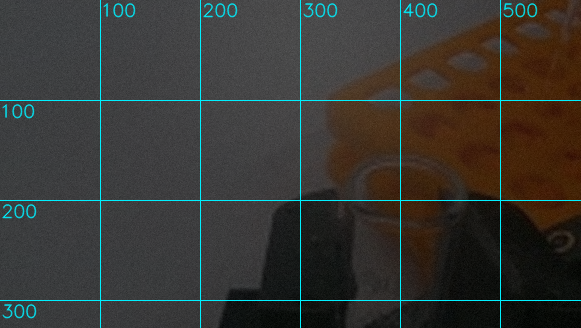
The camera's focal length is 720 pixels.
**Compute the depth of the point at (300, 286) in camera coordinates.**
3.3 in

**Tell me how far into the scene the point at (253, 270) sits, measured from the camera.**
10.4 in

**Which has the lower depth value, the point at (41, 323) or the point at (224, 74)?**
the point at (41, 323)

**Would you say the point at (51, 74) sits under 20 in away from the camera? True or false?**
true

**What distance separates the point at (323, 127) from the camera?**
13.2 in

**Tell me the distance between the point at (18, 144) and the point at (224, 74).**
4.1 in

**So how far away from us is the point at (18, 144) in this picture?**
12.5 in

